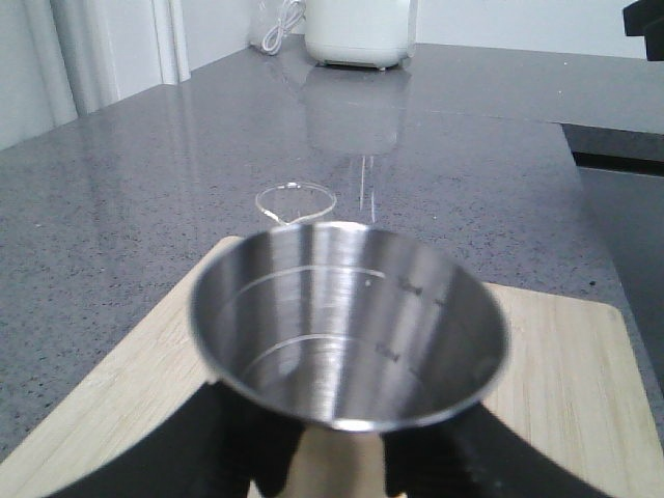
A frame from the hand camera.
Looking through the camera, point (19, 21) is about 0.579 meters away.
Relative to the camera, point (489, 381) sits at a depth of 0.078 meters.
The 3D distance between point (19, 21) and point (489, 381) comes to 0.677 meters.
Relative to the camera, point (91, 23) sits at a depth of 0.696 meters.
